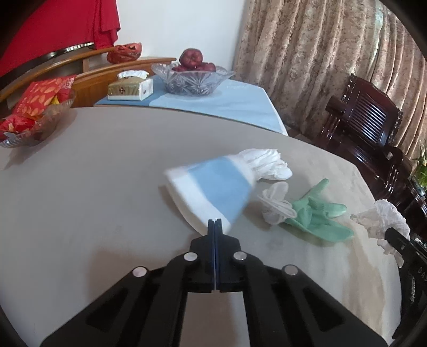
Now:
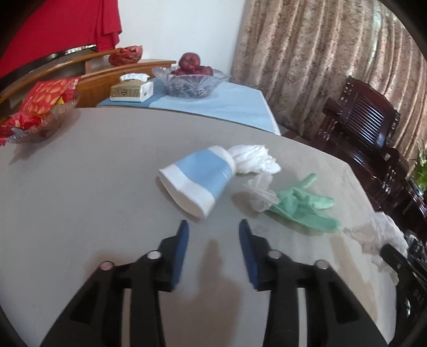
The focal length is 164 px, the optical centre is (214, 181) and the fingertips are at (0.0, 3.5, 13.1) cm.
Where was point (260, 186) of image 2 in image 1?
[275, 197]
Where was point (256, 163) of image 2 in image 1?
[269, 169]
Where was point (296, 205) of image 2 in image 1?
[311, 215]
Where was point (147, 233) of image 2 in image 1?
[150, 243]
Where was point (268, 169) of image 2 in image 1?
[280, 175]
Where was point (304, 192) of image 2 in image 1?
[319, 201]
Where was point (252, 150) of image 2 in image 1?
[264, 155]
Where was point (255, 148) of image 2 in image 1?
[268, 152]
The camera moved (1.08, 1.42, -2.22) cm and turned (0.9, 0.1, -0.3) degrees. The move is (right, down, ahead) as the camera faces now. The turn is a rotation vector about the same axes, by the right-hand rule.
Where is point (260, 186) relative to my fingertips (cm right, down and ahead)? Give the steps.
Same point in image 1: (275, 197)
Lens distortion: too large to triangulate
Estimated depth ~ 18.4 cm
Right of the camera = (x - centre x) * depth / focal length = (260 - 214) * 18.4 / 164 = 5.2 cm
Down from the camera = (y - centre y) * depth / focal length = (186 - 181) * 18.4 / 164 = 0.6 cm
From the fingertips = (right, down, depth) - fingertips = (5.2, 0.6, 18.4) - (0.0, 3.5, 13.1) = (5.2, -2.9, 5.3) cm
Between the fingers? no
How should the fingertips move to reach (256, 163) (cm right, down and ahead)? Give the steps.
Same point in image 1: (269, 169)
Lens distortion: small
Without the rotation = (269, 169) rotated by (-0.9, -0.1, 0.3) degrees = (269, 172)
Parallax in x = 269 - 256 = 13 px
Pixels from centre = 269 - 214 = 55 px
Depth = (focal length * move right - pixels from centre * move ahead) / parallax = (164 * 1.08 - 55 * (-2.22)) / 13 = (177.12 - (-122.1)) / 13 = 299.22 / 13 = 23.0 cm
Right of the camera ~ 6.1 cm
Down from the camera ~ -2.6 cm
From the fingertips = (right, down, depth) - fingertips = (6.1, -2.6, 23.0) - (0.0, 3.5, 13.1) = (6.1, -6.1, 9.9) cm
Between the fingers? no
